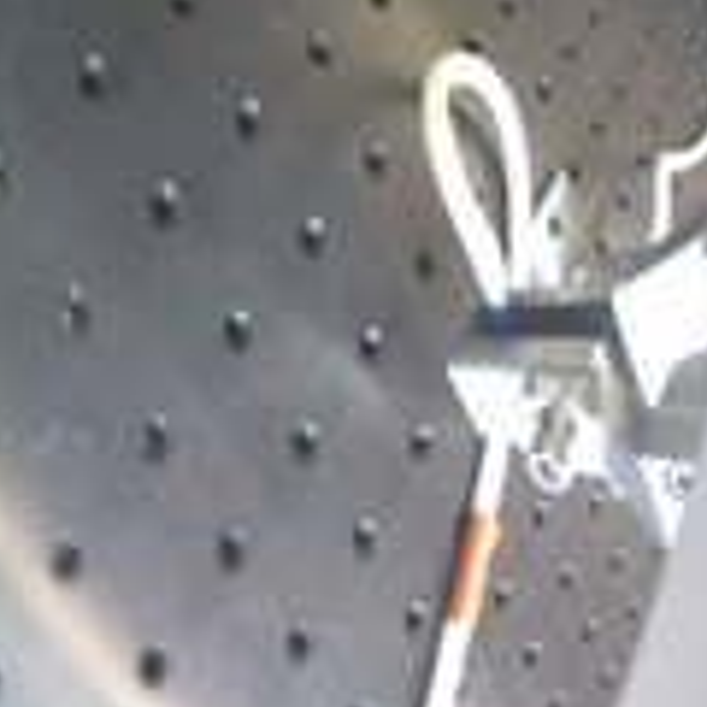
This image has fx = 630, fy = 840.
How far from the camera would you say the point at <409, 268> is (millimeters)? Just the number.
161
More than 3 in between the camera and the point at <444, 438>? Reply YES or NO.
YES
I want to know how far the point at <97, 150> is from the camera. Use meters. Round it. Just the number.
0.11
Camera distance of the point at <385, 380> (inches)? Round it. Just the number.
6
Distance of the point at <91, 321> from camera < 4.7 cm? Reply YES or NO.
NO
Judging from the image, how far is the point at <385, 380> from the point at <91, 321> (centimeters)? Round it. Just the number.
7
